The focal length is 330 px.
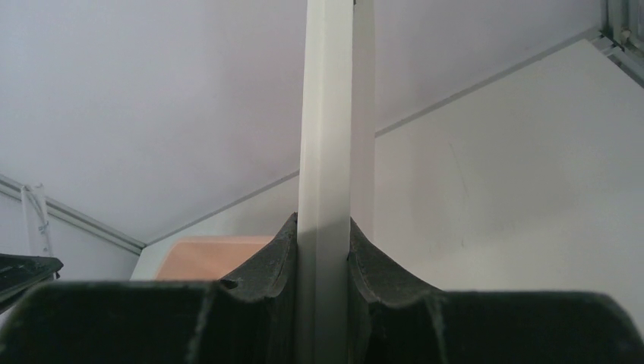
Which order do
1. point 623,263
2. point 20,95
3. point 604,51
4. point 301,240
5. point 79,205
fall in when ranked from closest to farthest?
point 301,240, point 623,263, point 604,51, point 20,95, point 79,205

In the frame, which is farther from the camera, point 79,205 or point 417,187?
point 79,205

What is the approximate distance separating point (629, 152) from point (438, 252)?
0.760ft

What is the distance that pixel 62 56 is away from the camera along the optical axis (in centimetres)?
53.5

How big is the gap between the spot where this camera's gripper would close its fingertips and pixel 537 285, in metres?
0.30

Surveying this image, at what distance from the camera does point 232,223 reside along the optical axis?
0.74 m

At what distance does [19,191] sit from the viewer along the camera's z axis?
2.572 feet

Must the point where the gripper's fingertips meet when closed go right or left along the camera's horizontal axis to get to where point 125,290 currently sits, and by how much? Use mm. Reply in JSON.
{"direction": "left", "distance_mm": 19}

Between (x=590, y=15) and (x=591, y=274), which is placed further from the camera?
(x=590, y=15)

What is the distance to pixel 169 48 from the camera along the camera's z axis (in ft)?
1.71

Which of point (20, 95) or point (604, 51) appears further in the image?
point (20, 95)

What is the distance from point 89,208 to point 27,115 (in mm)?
306

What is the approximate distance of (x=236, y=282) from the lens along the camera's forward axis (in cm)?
7.3

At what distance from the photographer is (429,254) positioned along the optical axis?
42.0 centimetres

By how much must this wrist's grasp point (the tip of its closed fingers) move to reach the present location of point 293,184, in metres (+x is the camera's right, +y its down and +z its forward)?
(-0.064, -0.012, 0.537)

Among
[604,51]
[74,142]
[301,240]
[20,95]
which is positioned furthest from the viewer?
[74,142]

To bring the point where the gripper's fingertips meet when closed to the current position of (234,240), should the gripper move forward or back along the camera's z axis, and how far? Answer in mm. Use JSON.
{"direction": "forward", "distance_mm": 287}

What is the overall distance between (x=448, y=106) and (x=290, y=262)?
20.89 inches

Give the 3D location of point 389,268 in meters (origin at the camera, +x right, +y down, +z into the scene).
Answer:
(0.017, 0.023, 0.086)

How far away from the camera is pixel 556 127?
1.369 feet

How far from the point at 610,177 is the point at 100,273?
3.593 ft

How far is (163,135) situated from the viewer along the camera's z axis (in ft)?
2.16

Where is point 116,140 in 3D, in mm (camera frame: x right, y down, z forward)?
(-432, -86, 674)

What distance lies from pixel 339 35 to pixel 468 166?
402 millimetres

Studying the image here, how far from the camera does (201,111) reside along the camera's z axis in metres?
0.61

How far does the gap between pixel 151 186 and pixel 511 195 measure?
29.45 inches

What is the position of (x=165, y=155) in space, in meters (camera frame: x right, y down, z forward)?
(-0.343, -0.057, 0.703)
